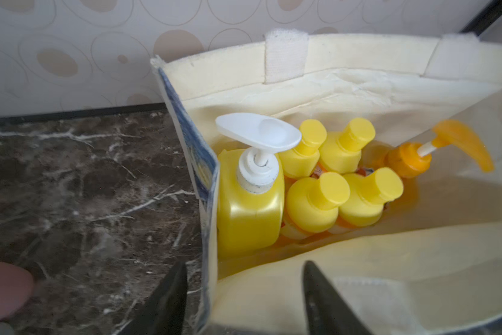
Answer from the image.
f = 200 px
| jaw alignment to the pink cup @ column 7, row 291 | Left by 301 mm, down by 172 mm |
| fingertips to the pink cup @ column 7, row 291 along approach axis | 96 mm |
